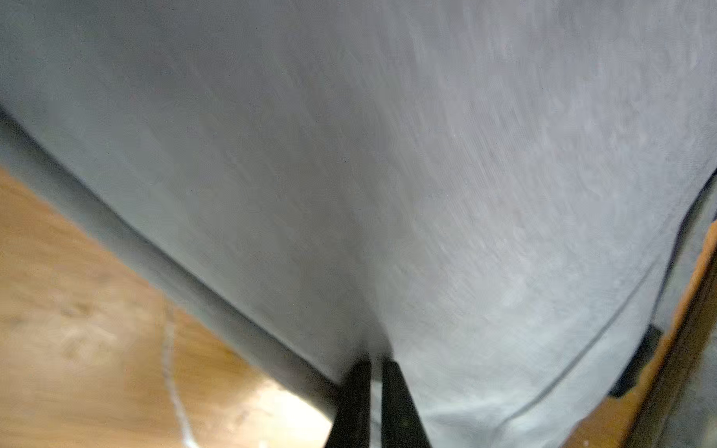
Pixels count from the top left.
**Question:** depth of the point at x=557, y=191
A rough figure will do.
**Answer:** Somewhere near 0.10 m.

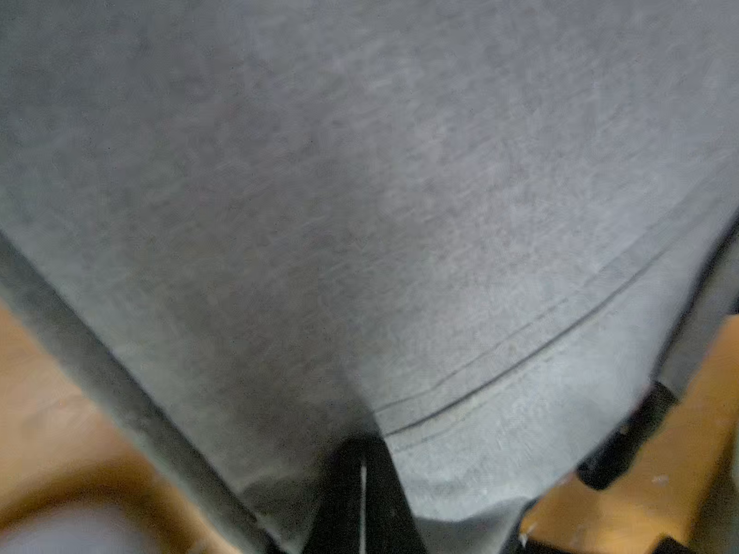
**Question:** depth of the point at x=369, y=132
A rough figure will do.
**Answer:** Somewhere near 0.07 m.

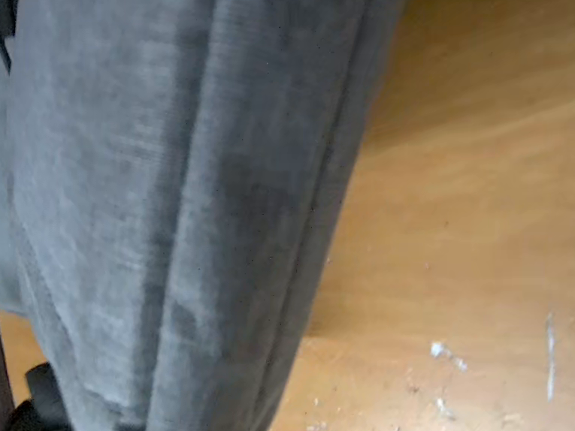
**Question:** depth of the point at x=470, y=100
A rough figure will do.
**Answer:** Somewhere near 0.22 m.

